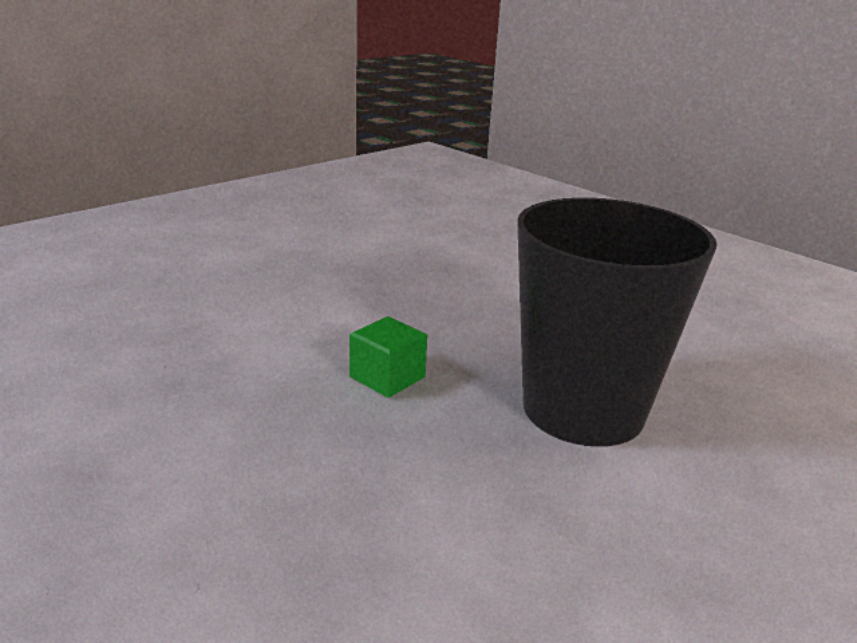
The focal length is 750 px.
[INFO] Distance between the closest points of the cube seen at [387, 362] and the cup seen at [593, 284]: 5.1 cm
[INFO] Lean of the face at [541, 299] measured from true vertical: 8°
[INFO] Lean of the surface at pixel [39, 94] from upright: 0°
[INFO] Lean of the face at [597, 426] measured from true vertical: 8°
